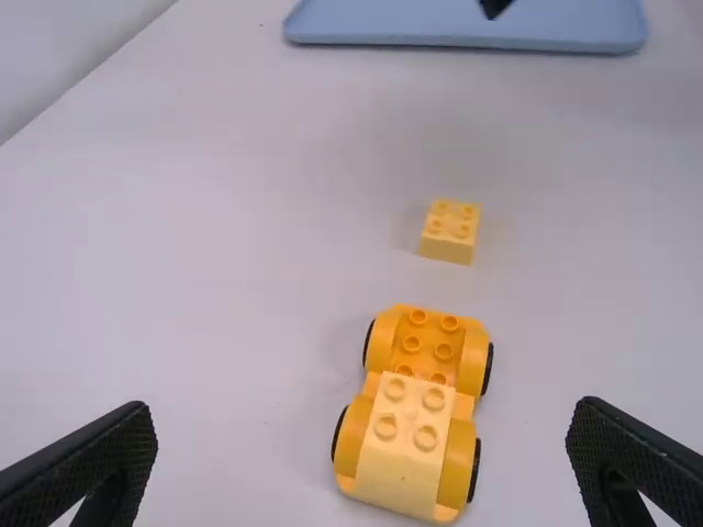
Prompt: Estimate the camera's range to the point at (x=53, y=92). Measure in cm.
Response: around 46.6 cm

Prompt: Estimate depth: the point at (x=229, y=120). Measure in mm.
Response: around 394 mm

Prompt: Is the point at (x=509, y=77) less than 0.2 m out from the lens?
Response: no

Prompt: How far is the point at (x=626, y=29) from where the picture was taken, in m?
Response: around 0.427 m

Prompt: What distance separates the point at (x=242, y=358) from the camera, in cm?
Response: around 23.9 cm

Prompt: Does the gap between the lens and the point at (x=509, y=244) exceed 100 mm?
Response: yes

